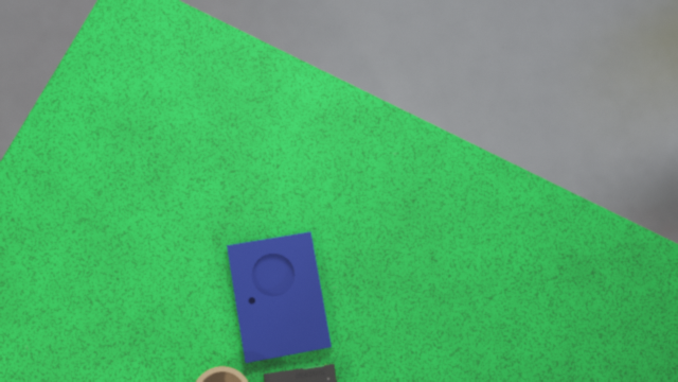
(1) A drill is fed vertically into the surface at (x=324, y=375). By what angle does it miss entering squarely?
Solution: 0°.
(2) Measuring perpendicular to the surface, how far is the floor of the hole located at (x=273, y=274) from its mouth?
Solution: 0.5 cm.
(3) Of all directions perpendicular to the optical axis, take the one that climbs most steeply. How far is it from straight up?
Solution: 76°.
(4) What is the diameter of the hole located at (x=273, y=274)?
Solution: 4.4 cm.
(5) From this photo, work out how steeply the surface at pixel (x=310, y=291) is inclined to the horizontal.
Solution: 0°.
